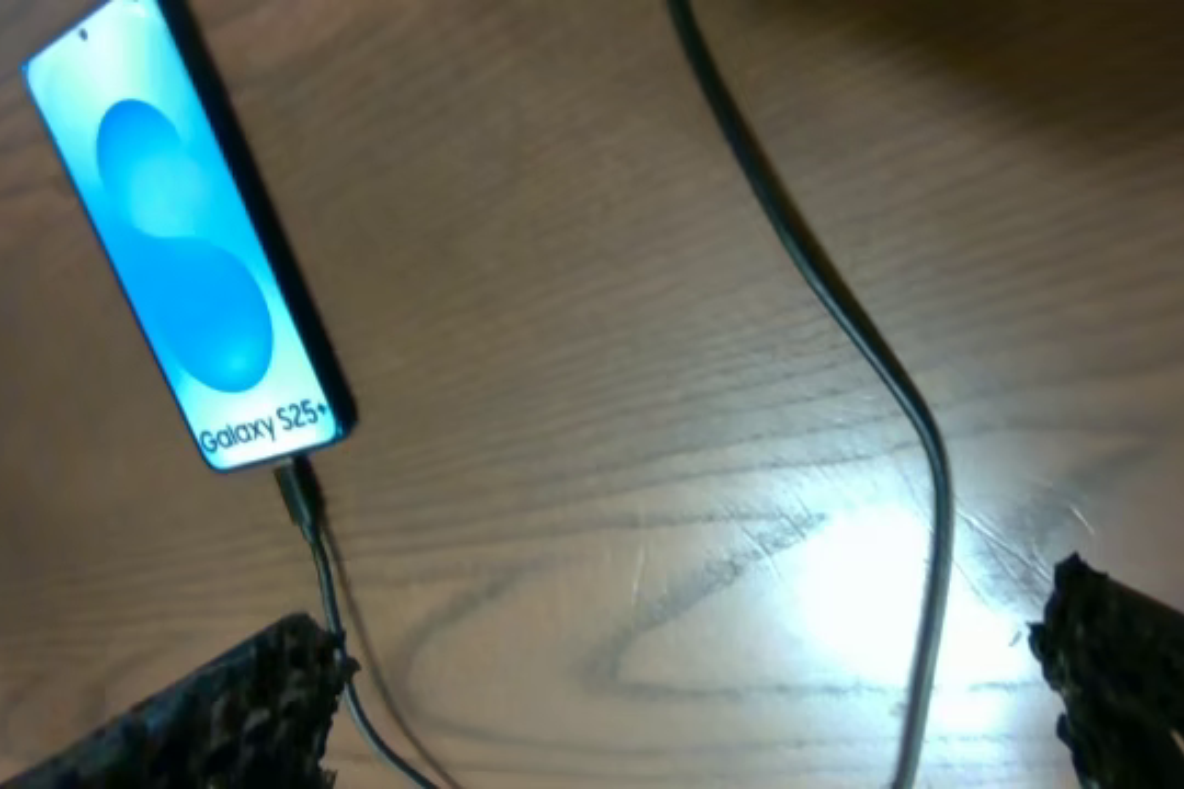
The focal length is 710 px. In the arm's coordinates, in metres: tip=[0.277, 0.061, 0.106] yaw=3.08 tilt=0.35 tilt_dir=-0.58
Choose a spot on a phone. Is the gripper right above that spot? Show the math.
Phone: pixel (123, 77)
Going straight down, the gripper lands at: (785, 416)
Error right in the picture ≈ -0.213 m
Error up in the picture ≈ 0.098 m
Picture right, in the arm's axes = (cos(yaw), sin(yaw)) = (cos(3.08), sin(3.08)) = (-0.998, 0.062)
Picture up, in the arm's axes = (-sin(yaw), cos(yaw)) = (-0.062, -0.998)
Move = error right × picture right + error up × picture up = -0.213 × (-0.998, 0.062) + 0.098 × (-0.062, -0.998) = (0.206, -0.111) m
Target = tip + move = (0.277, 0.061) + (0.206, -0.111) = (0.483, -0.050) m
Distance to move = √(0.206² + (-0.111)²) = 0.234 m
Lined up (within 0.02 m)? 0.234 ≥ 0.02, so no
